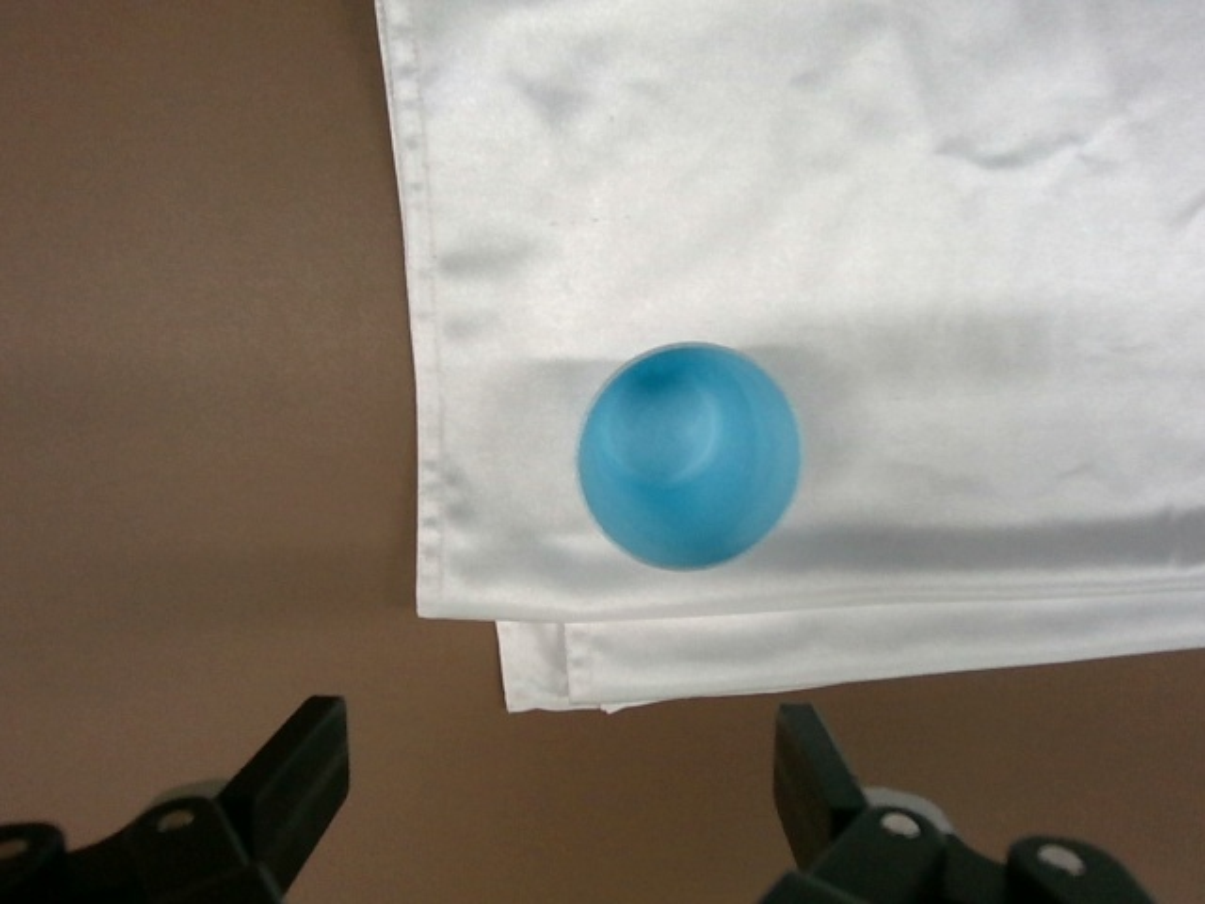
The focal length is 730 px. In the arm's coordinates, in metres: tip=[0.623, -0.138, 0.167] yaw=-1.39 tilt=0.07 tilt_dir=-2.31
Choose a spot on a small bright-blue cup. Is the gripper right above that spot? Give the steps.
Small bright-blue cup: pixel (691, 451)
Where the gripper would land: (568, 548)
Offset right in the image ≈ 0.054 m
Offset up in the image ≈ 0.043 m
Image right, in the arm's axes = (cos(yaw), sin(yaw)) = (cos(-1.39), sin(-1.39)) = (0.180, -0.984)
Image up, in the arm's axes = (-sin(yaw), cos(yaw)) = (0.984, 0.180)
Move = offset right · image right + offset up · image up = 0.054 · (0.180, -0.984) + 0.043 · (0.984, 0.180) = (0.052, -0.045) m
Target = tip + move = (0.623, -0.138) + (0.052, -0.045) = (0.675, -0.183) m
Length of the move = √(0.052² + (-0.045)²) = 0.069 m
Lined up (within 0.02 m)? 0.069 ≥ 0.02, so no
